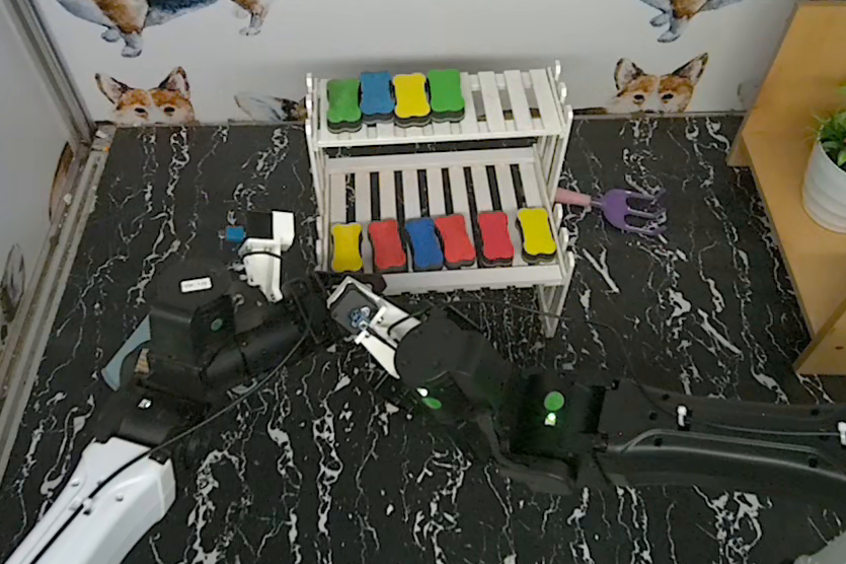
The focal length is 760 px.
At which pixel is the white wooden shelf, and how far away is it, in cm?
(511, 134), 84.9 cm
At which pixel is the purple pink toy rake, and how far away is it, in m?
(620, 204), 1.131 m
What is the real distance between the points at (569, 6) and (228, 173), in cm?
57.9
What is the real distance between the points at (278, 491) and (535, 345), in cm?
36.4
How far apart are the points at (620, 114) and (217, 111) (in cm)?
67.6
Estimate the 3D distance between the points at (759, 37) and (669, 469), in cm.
87.7
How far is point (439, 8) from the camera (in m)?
1.12
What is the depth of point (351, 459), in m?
0.89
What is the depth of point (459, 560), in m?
0.82
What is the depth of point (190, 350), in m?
0.58
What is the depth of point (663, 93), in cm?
125.6
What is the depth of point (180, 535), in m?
0.84
